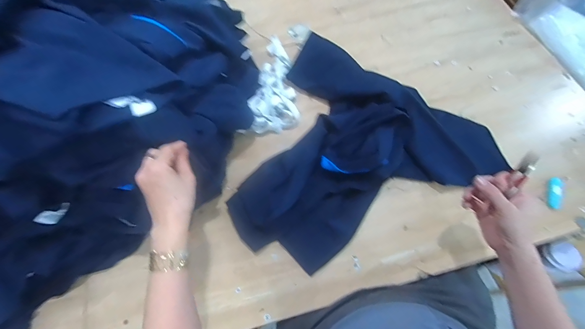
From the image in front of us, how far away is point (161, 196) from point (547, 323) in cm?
53.5

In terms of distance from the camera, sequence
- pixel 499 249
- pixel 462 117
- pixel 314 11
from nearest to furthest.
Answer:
1. pixel 499 249
2. pixel 462 117
3. pixel 314 11

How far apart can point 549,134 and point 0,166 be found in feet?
3.328

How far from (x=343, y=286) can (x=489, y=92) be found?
576 mm

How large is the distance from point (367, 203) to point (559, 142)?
17.52 inches

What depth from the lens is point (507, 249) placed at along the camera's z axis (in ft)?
1.196

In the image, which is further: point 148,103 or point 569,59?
point 569,59

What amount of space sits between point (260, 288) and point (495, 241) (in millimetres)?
404

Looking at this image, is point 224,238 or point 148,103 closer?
point 148,103

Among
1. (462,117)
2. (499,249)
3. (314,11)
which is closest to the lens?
(499,249)

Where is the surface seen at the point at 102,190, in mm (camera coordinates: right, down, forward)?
(-319, 44, 432)

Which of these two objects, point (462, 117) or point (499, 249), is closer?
point (499, 249)

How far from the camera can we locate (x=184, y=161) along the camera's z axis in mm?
396

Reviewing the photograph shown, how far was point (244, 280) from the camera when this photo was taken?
509mm

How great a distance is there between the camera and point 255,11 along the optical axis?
77.8 centimetres

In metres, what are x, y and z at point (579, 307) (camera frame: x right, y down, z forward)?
(1.130, 0.564, 1.013)

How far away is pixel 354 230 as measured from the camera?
0.526 m

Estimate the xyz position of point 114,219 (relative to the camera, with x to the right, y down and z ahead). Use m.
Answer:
(-0.330, 0.101, 0.475)

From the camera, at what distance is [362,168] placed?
20.77 inches

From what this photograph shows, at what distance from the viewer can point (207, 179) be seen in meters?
0.477

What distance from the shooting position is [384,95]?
58.9cm

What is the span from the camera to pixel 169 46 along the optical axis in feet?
1.442

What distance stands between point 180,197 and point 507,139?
677 millimetres
